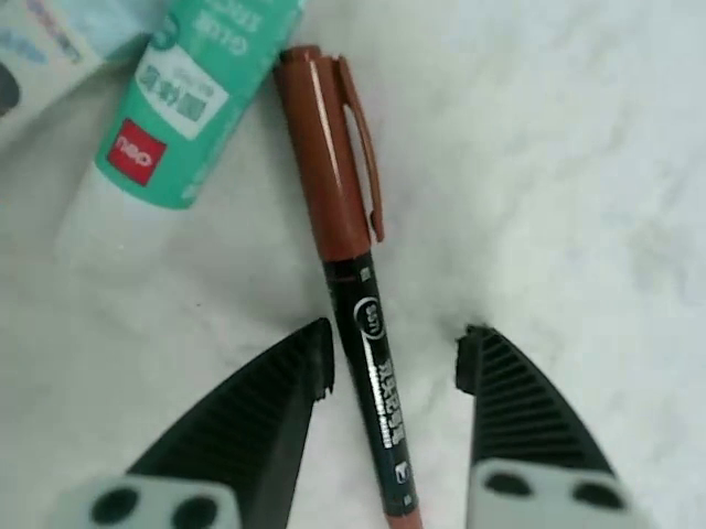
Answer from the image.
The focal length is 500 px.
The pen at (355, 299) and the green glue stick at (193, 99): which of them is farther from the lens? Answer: pen
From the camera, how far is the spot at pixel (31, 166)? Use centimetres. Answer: 11.2
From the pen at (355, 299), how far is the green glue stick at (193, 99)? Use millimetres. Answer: 55
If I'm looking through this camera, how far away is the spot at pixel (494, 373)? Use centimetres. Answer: 10.8
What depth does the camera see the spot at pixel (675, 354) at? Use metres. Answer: 0.129
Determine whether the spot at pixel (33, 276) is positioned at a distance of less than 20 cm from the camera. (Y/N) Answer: Y
